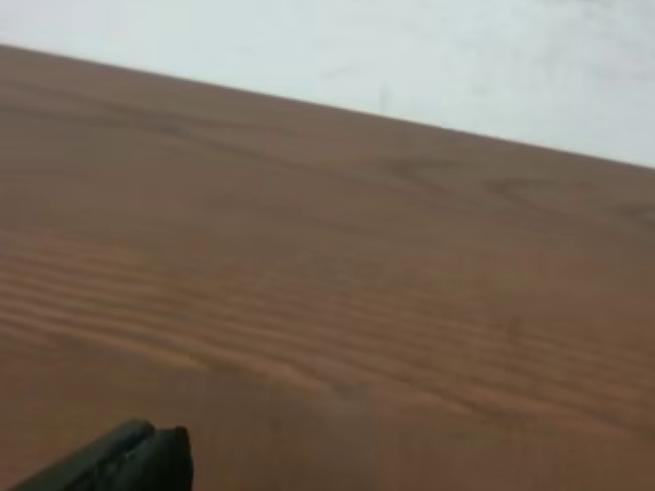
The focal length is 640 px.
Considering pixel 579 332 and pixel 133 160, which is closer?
pixel 579 332

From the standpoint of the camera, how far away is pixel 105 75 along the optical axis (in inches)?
24.51

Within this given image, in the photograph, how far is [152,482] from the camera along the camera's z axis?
9.3cm

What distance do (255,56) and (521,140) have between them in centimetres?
26.1

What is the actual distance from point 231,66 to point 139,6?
0.092 m

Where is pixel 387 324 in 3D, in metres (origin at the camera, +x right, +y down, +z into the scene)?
(0.036, 0.045, 0.370)

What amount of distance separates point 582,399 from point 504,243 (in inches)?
5.80

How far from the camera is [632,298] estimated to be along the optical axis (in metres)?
0.406

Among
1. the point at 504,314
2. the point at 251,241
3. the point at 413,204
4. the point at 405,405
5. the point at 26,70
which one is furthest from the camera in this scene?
the point at 26,70

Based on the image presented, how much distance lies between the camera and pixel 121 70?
0.640 m

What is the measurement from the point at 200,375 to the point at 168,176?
20.0 centimetres

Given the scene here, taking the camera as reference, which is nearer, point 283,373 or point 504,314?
point 283,373

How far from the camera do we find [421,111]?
601 millimetres

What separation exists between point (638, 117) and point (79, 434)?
0.513 meters

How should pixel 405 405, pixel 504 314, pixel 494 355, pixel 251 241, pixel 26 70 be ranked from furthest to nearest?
1. pixel 26 70
2. pixel 251 241
3. pixel 504 314
4. pixel 494 355
5. pixel 405 405

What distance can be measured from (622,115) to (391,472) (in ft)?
1.411

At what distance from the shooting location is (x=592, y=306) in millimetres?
396

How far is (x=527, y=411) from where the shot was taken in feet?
1.052

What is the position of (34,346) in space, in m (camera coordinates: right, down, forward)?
(-0.138, 0.048, 0.341)

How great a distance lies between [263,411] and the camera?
1.030 feet

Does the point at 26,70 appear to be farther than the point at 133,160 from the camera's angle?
Yes

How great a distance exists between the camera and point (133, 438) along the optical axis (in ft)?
0.289

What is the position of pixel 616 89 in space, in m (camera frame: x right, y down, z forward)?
(0.265, -0.144, 0.549)
